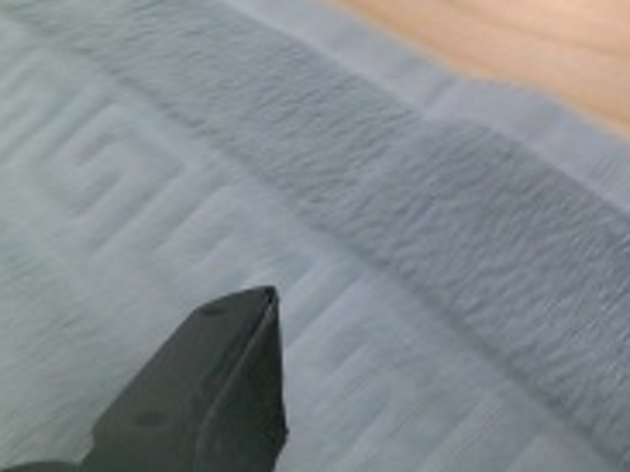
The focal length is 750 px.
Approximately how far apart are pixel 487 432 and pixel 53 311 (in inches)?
4.31

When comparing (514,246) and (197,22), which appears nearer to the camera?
(514,246)

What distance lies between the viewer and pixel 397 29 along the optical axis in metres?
0.203

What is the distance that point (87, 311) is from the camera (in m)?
0.179

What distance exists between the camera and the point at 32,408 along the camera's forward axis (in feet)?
0.554

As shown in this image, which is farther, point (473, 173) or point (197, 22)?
point (197, 22)

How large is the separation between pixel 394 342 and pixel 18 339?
9.1 cm

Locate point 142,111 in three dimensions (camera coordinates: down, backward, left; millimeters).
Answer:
(-32, -211, 44)

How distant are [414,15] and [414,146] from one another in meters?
0.050

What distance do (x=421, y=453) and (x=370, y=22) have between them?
12.6 centimetres

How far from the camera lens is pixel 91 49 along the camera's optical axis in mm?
234

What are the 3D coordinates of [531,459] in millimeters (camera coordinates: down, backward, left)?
(35, -110, -33)

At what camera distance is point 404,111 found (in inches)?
7.08

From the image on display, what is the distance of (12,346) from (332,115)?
91mm

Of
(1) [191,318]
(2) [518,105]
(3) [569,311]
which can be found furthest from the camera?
(2) [518,105]

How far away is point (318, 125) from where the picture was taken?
0.186 m

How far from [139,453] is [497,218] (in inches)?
4.06

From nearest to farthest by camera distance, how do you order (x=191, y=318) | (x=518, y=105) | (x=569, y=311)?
(x=191, y=318), (x=569, y=311), (x=518, y=105)

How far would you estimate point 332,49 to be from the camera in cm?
20.4

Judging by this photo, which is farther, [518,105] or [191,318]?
[518,105]

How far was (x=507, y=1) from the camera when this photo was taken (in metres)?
0.195

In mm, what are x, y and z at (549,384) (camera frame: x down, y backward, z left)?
(25, -119, -39)

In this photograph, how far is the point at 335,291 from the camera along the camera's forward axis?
0.156 meters
